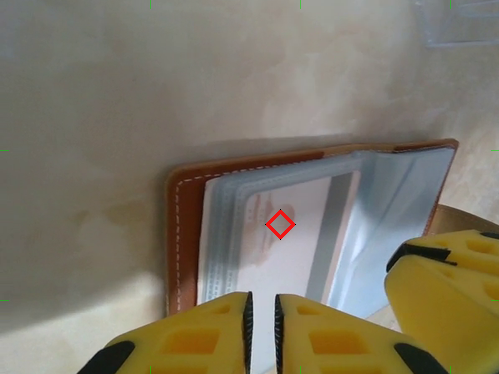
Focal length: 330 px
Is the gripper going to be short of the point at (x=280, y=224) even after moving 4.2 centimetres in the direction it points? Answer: Nope.
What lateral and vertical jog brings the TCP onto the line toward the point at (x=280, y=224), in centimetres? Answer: right: 0.5, up: 1.0
